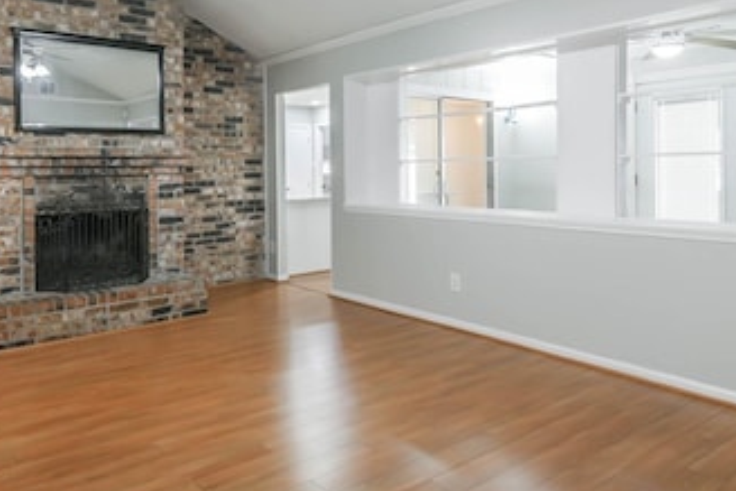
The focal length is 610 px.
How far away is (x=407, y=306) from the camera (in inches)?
198

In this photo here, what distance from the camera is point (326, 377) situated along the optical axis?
11.7ft

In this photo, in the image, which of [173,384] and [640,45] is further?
[640,45]

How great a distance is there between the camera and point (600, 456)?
2790mm

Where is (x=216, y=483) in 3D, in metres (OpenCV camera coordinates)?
(-0.59, 0.89, 2.40)

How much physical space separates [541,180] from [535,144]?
1.92 feet

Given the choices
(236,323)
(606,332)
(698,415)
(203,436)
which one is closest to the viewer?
(203,436)

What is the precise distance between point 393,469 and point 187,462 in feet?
2.74

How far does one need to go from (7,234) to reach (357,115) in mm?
2964

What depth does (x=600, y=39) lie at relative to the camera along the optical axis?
12.3 feet

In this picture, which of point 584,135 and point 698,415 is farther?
point 584,135

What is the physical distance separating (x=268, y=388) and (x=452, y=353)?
130 cm

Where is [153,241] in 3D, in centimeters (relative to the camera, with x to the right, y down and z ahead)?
(-181, -5, 495)

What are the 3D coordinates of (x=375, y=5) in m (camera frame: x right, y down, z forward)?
(0.05, -1.83, 4.46)

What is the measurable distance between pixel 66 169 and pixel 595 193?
147 inches

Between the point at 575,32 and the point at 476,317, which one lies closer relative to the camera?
the point at 575,32

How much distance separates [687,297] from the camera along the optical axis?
139 inches

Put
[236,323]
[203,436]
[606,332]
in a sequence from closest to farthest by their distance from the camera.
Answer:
[203,436] < [606,332] < [236,323]

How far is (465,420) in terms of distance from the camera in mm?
3075

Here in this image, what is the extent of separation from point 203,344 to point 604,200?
274 cm

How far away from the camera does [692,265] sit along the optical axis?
3499mm

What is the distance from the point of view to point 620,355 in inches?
151

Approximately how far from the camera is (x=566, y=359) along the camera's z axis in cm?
404
